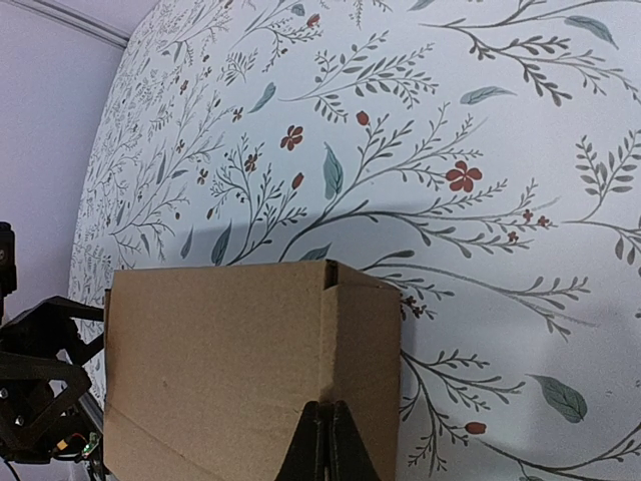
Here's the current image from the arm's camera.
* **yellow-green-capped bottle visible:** no
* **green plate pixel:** green plate not found
